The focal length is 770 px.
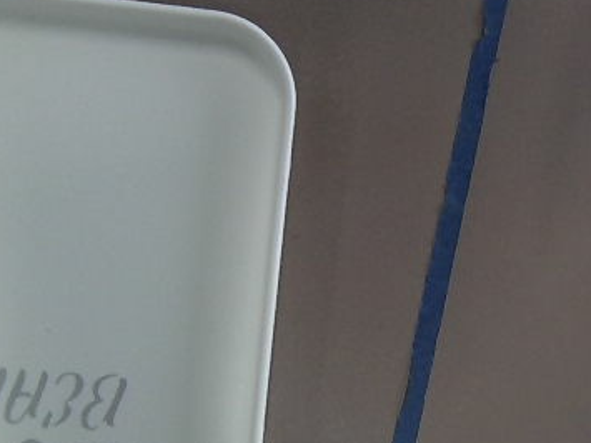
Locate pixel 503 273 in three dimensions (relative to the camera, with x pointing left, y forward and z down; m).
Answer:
(-0.089, 0.321, 0.022)

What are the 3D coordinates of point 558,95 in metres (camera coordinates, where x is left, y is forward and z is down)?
(-0.110, 0.317, -0.053)

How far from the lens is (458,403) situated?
32.4 cm

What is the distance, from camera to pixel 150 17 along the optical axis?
0.318m

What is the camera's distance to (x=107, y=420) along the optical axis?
0.329 meters

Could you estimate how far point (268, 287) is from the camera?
12.66 inches

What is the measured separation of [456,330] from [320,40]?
0.439ft

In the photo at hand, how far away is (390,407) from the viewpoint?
0.325 metres

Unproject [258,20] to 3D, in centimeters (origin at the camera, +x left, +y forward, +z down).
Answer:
(1.4, 32.1, -8.1)

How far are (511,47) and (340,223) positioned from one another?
4.04 inches

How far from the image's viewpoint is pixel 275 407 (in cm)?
32.7

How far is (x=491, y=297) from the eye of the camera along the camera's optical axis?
0.322 m

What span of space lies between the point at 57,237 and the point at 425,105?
0.525ft

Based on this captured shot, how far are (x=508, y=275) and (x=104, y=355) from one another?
0.173 meters

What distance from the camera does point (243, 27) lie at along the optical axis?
31.4 centimetres

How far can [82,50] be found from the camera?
323 millimetres

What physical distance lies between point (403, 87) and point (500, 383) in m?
0.133

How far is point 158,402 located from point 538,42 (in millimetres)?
219
